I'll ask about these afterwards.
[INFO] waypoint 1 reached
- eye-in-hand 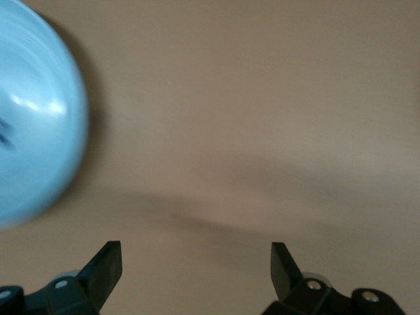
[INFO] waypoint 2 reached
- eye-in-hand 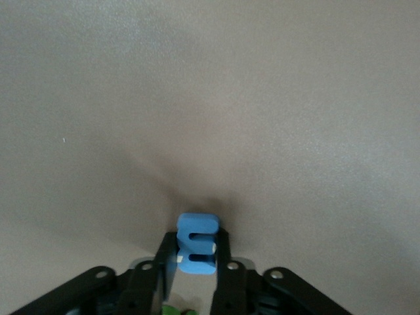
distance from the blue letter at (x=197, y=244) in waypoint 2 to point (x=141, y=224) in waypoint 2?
My estimate is 3.6 cm.
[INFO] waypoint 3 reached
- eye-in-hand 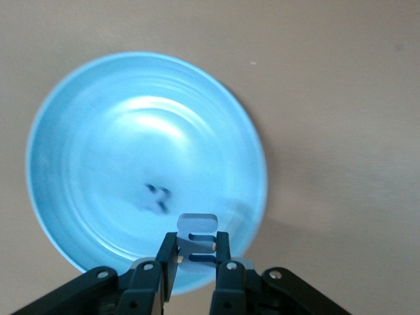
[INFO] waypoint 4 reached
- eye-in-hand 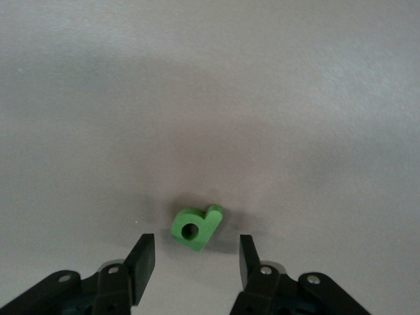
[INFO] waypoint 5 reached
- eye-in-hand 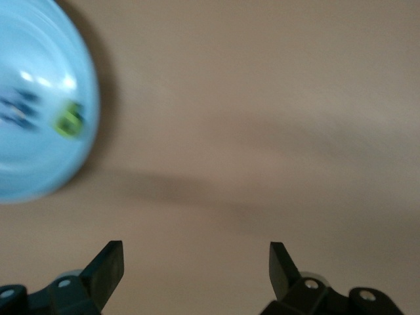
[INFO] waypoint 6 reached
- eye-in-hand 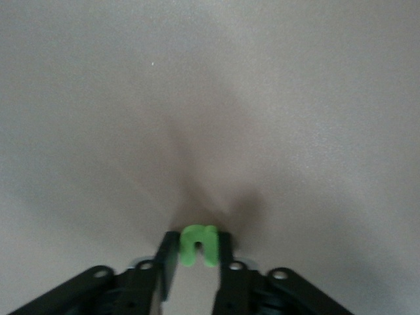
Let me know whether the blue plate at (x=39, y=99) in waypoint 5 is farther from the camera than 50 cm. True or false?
false
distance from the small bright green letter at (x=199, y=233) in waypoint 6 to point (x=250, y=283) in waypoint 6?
4.4 cm or so.
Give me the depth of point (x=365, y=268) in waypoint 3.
Roughly 21.9 cm from the viewpoint.
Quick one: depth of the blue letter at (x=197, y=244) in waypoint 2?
The depth is 14.5 cm.
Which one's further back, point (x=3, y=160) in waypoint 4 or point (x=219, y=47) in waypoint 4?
Point (x=3, y=160) in waypoint 4 is more distant.
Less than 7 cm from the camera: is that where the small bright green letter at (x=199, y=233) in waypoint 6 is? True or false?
false
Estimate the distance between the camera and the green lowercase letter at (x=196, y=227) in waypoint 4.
It's about 15.7 cm away.
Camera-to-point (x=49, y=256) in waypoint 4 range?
Point (x=49, y=256) in waypoint 4 sits about 17.2 cm away.
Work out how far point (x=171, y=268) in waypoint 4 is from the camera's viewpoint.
About 17.0 cm.
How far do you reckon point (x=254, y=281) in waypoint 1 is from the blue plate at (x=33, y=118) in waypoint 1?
Best guess: 25.3 cm.
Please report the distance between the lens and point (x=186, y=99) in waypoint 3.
Its depth is about 20.5 cm.
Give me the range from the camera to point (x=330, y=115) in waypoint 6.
About 13.3 cm.
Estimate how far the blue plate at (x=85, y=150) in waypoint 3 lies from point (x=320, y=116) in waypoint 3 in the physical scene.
About 20.3 cm, straight-line.
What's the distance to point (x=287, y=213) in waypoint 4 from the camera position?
It's 15.4 cm away.
